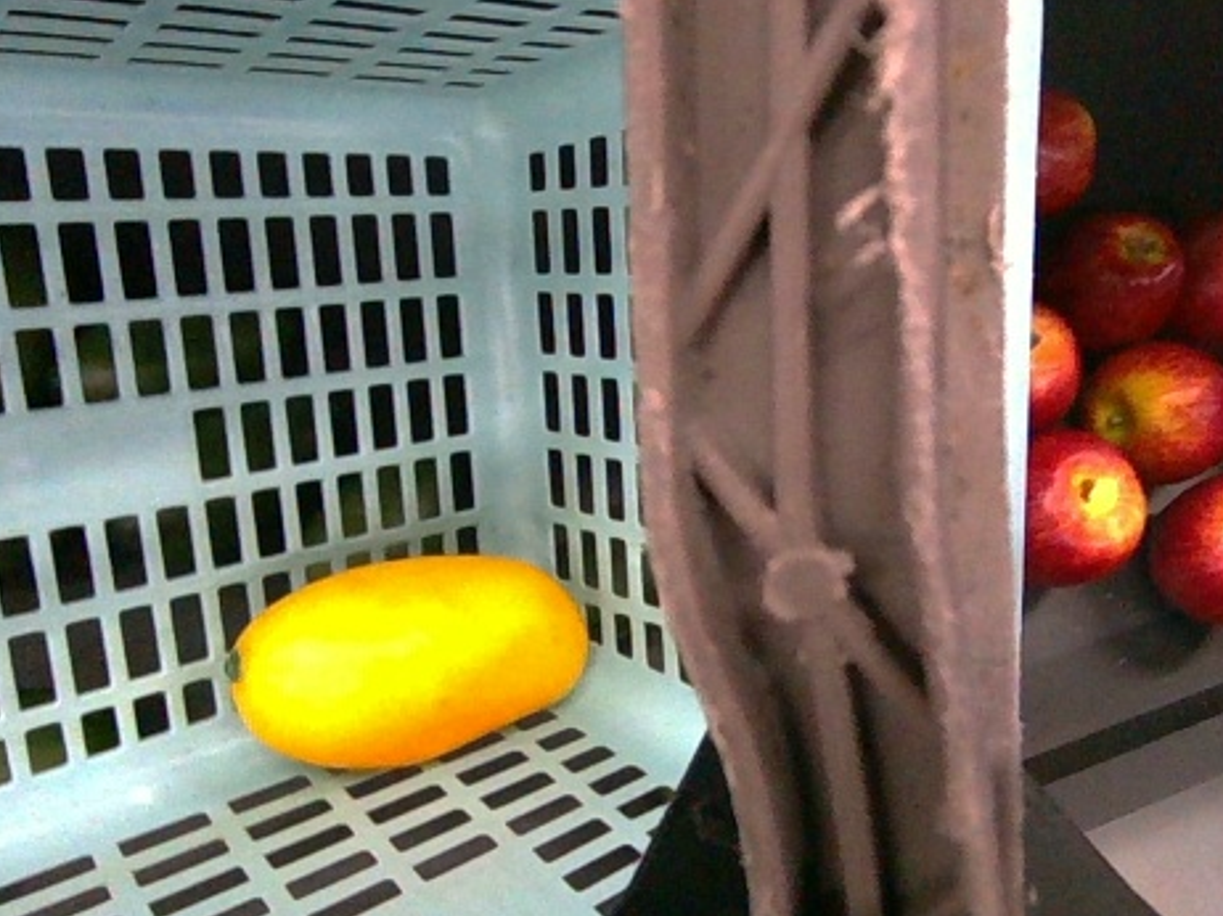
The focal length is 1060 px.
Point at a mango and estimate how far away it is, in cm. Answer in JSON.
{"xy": [406, 655], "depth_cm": 29.8}
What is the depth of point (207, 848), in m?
0.286
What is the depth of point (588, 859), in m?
0.274
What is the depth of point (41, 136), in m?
0.272
